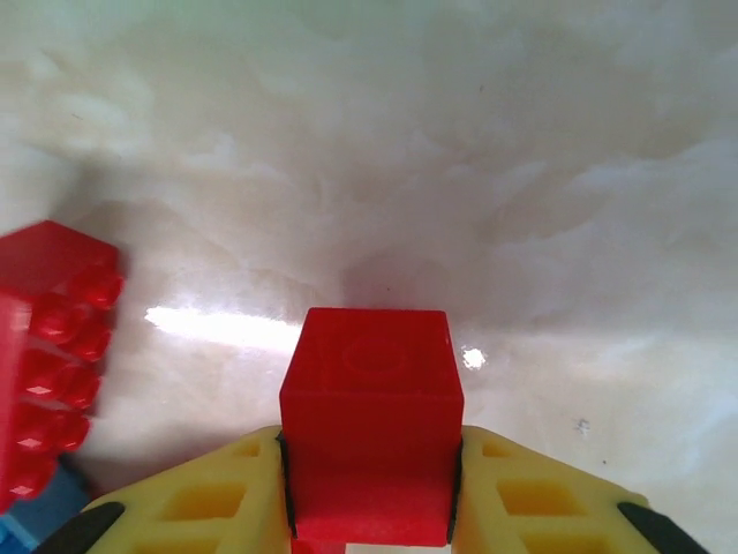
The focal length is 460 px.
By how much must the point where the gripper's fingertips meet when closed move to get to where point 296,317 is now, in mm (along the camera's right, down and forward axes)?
(-19, -26, 25)

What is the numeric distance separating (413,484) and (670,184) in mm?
87

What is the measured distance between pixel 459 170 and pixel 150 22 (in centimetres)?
7.3

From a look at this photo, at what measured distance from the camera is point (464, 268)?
0.365ft

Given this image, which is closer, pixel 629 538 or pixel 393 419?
pixel 629 538

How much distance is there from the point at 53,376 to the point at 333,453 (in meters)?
0.07

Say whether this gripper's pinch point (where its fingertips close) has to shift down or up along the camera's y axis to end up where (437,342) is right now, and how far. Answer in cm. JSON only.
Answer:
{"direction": "up", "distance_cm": 2.3}

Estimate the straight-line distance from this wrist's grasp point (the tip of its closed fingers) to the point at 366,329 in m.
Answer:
0.03

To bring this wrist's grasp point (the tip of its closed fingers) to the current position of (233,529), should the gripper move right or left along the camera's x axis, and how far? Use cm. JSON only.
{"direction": "left", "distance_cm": 1.8}

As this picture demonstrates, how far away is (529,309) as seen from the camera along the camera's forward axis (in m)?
0.12

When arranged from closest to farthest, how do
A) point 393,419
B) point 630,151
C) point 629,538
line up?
1. point 629,538
2. point 393,419
3. point 630,151

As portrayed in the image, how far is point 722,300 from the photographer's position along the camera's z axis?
11.2 centimetres

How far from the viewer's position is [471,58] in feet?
0.31

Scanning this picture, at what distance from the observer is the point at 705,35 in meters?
0.09

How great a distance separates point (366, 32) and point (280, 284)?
0.198 ft

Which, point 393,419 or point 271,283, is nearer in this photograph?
point 393,419

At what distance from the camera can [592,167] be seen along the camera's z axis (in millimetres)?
101

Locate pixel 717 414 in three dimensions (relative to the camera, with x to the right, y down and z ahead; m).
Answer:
(0.097, 0.037, 0.125)

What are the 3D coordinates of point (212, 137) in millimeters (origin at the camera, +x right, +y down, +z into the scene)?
(-35, -32, 102)

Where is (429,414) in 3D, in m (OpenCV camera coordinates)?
(0.010, 0.023, 0.077)

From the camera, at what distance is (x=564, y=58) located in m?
0.09

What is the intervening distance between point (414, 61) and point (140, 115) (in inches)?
2.43

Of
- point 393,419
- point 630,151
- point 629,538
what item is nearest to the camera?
point 629,538

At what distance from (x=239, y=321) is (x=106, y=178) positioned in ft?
0.15

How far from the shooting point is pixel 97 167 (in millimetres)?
105

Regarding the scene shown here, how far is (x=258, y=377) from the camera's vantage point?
4.95 inches
